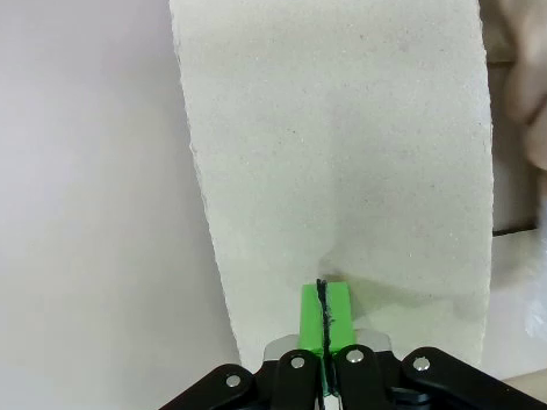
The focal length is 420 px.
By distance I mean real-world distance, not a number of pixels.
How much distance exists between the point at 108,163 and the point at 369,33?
0.183 meters

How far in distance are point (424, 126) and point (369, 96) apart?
0.020 metres

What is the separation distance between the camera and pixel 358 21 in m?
0.122

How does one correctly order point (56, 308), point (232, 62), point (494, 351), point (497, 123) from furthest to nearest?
point (56, 308) > point (494, 351) > point (497, 123) > point (232, 62)

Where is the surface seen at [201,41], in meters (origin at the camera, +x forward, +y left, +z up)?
(0.132, 0.024, 0.055)

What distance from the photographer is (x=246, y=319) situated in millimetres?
162

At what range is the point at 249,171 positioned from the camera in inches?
5.64

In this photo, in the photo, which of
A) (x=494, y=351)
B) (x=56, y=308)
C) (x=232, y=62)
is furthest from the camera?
(x=56, y=308)

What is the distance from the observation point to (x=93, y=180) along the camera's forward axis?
0.250 m

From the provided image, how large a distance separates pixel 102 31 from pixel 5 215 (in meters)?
0.156

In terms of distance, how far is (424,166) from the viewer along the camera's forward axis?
133mm

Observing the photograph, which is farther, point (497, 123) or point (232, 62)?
point (497, 123)

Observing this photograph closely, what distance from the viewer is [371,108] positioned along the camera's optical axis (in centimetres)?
13.0

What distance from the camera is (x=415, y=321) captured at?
150mm

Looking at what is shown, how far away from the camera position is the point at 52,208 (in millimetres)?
261

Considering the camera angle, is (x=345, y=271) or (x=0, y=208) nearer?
(x=345, y=271)

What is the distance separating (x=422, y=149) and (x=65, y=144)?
21.6 centimetres

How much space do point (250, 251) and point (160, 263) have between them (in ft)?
0.420

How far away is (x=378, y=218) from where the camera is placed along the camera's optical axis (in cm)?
14.0

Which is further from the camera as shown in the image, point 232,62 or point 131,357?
point 131,357

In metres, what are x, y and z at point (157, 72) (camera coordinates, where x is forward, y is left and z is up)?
(0.225, 0.066, 0.075)

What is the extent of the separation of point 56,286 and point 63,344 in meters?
0.056

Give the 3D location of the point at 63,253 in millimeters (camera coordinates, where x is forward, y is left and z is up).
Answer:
(271, 148, -36)
